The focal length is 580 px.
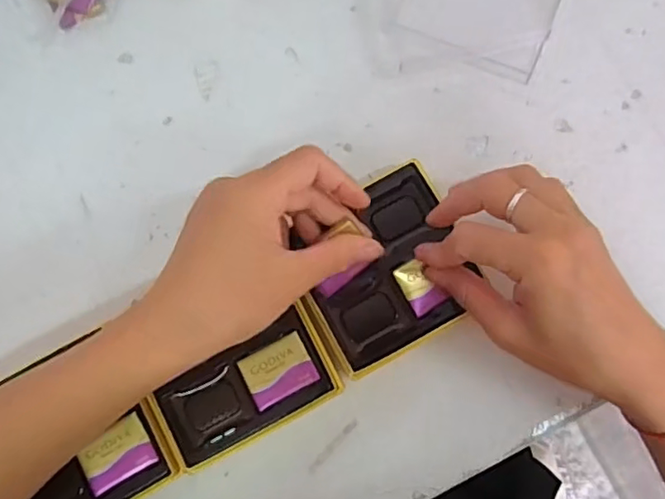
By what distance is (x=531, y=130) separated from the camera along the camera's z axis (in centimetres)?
36.7

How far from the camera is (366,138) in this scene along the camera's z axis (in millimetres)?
376

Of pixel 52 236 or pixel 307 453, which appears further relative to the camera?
pixel 52 236

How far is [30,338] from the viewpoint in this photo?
0.373 meters

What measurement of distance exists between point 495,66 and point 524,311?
7.06 inches

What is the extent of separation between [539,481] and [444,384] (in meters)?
0.235

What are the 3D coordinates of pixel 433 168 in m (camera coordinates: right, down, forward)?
(0.066, -0.052, 0.366)

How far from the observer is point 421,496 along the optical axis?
340 mm

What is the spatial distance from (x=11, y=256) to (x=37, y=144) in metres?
0.076

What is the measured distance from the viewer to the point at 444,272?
1.026 feet

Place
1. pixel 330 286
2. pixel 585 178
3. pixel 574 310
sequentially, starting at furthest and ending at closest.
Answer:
pixel 585 178 → pixel 330 286 → pixel 574 310

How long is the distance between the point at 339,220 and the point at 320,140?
3.36 inches

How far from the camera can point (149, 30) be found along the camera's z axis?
1.302 ft

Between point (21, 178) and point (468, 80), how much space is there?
0.303m

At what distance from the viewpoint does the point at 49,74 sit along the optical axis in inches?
15.68

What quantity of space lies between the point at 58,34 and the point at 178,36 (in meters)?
0.082

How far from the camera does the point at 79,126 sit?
39.2 cm

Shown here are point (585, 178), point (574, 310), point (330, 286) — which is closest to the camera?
point (574, 310)

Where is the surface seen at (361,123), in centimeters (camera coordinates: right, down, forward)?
(2.0, -8.4, 37.8)

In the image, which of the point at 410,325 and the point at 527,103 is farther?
the point at 527,103

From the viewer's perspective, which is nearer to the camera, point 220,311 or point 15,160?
point 220,311

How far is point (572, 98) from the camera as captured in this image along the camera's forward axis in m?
0.369

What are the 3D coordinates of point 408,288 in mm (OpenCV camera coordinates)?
(45, 22, 330)
